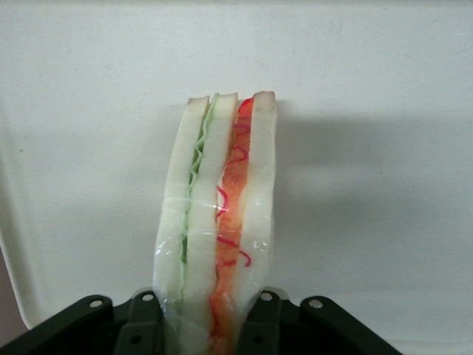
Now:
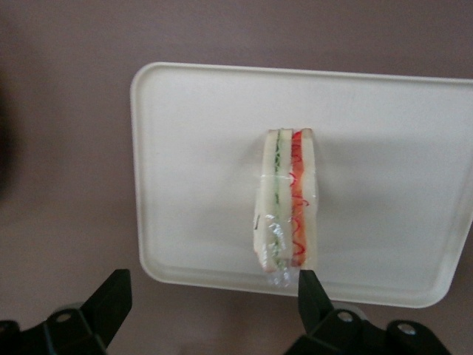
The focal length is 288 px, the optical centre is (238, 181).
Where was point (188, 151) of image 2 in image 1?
[65, 142]
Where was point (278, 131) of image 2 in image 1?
[206, 100]
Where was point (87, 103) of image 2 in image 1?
out of view
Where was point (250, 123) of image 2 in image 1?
[162, 88]
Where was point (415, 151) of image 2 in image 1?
[450, 127]
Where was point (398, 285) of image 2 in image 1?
[421, 341]
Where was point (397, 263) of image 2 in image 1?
[420, 308]
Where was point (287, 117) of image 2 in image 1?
[225, 74]
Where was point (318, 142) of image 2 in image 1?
[281, 117]
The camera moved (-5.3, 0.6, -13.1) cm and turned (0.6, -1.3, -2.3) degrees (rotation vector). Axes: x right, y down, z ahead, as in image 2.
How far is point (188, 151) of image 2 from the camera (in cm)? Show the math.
Same point in image 1: (65, 142)
Lens distortion: small
With the camera's turn undone = (65, 142) rotated by (-0.6, 1.3, 2.3) degrees = (76, 139)
Disparity in x = 76 - 188 = -112 px
Pixels from centre = 76 - 238 = -162 px
Depth = (focal length · move right - pixels from centre · move ahead) / disparity = (288 · (-5.3) - (-162) · (-13.1)) / (-112) = (-1526.4 - 2122.2) / (-112) = -3648.6 / (-112) = 32.6 cm
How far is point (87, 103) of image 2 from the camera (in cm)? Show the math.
Same point in image 1: out of view, so can't triangulate
Depth ≈ 32.1 cm
